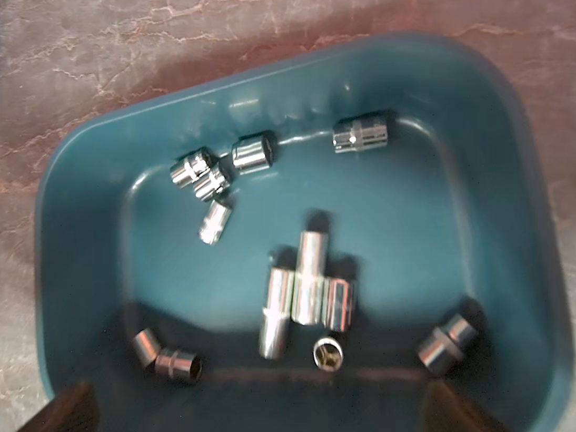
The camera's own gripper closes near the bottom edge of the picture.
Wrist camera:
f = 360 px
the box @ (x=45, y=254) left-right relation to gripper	left
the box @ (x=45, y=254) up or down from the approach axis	down
